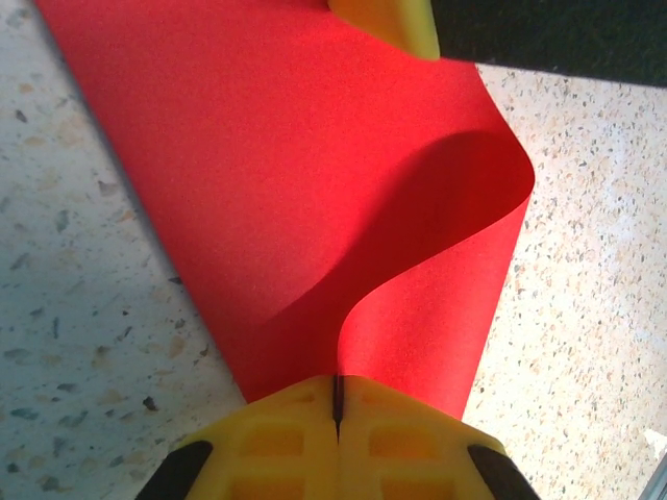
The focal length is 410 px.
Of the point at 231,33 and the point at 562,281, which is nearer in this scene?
the point at 231,33

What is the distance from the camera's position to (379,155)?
93mm

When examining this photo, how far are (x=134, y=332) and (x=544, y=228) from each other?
0.457 ft

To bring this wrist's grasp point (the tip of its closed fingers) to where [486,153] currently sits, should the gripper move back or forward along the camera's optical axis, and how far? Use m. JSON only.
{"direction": "forward", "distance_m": 0.019}

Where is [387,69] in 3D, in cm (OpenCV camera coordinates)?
(1.2, -4.1, 9.2)

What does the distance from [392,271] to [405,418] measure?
0.120 ft

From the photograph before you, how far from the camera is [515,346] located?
0.492 feet

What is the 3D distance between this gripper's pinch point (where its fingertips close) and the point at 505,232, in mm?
68

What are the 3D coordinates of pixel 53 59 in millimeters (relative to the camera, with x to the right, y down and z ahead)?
(-46, -31, 65)

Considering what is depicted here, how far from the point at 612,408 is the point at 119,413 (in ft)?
0.758

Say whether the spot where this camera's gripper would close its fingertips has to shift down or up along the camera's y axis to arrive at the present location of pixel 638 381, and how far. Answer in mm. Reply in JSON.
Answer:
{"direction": "down", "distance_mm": 39}

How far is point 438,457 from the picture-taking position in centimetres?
6.0

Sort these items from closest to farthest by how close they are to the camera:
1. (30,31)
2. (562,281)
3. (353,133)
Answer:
(30,31)
(353,133)
(562,281)

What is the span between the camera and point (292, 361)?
87 mm

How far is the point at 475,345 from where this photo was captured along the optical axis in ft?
0.383

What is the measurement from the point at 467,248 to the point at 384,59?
5.2 cm

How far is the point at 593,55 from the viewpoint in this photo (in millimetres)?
55

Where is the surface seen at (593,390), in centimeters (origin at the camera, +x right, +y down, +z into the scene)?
(12.4, 6.7, 19.2)

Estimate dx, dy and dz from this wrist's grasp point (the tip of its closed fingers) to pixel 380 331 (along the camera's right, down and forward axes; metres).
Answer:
(0.010, -0.015, 0.004)

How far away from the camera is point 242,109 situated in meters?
0.075

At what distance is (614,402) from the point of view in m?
0.207

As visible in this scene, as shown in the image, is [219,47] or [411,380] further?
[411,380]

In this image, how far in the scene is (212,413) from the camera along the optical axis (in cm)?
8.8

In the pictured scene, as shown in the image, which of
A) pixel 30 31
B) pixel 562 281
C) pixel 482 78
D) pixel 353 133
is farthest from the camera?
pixel 562 281

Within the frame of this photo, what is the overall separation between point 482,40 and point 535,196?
9.8 centimetres

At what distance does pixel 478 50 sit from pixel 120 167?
6.3 centimetres

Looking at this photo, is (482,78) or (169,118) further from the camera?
(482,78)
